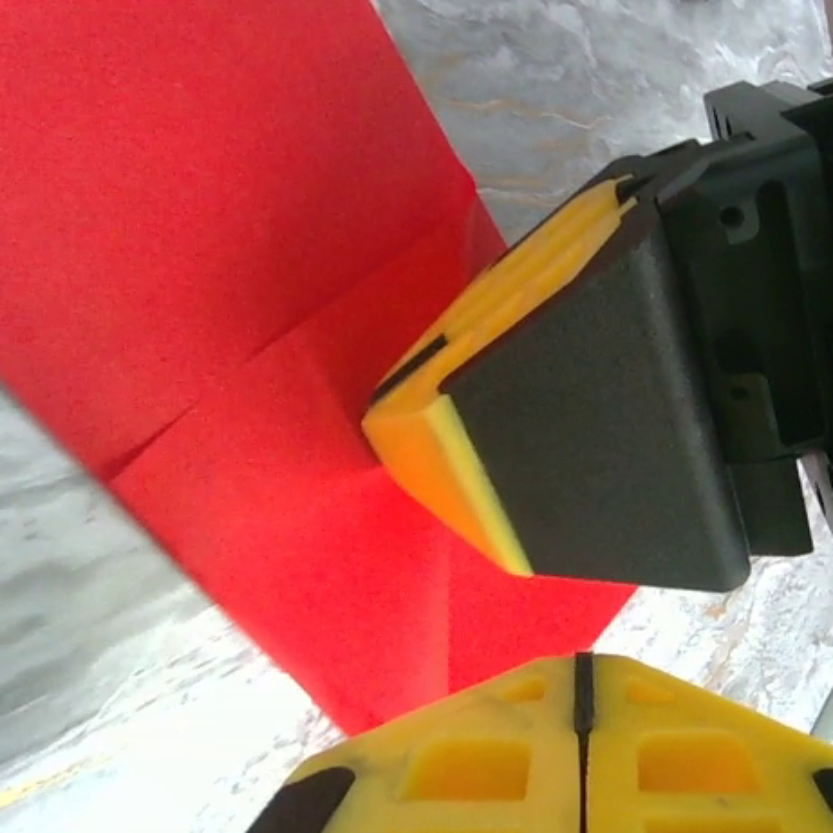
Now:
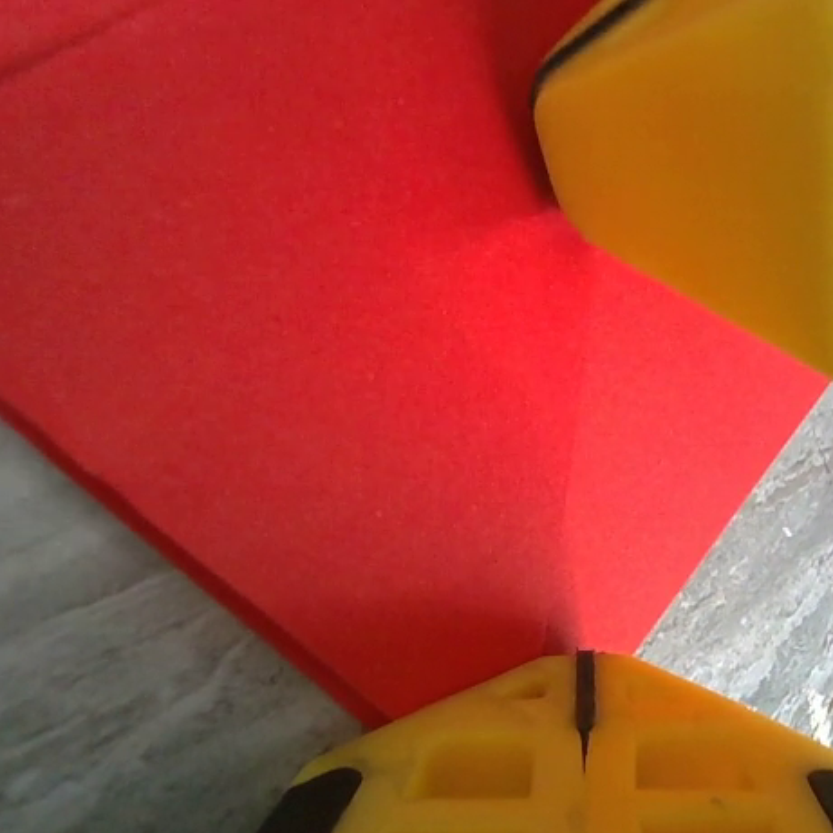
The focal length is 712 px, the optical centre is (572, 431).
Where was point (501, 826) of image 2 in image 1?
on the gripper
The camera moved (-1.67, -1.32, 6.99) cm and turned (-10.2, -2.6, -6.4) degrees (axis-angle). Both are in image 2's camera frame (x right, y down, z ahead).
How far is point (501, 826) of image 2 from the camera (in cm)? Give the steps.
Same point in image 1: it moves with the camera, so can't triangulate
Depth by eye ≈ 5.7 cm
